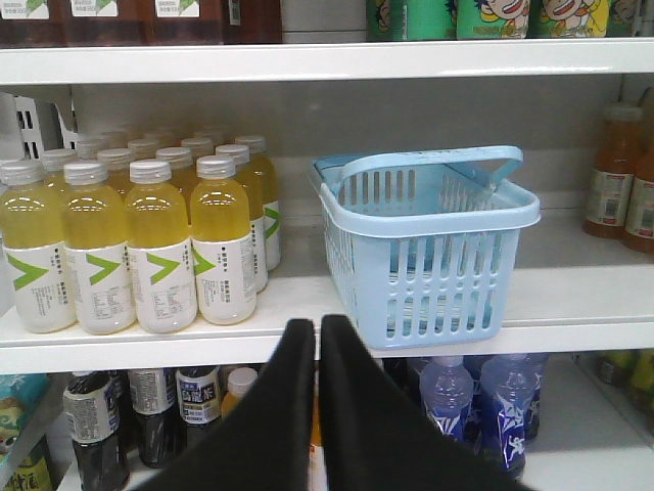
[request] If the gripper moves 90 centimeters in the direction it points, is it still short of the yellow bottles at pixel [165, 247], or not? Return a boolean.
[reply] False
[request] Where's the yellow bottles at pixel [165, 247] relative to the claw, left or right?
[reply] Left.
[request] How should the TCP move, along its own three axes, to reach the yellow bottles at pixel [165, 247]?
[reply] Left 14.6 centimeters / down 13.9 centimeters / forward 37.5 centimeters.
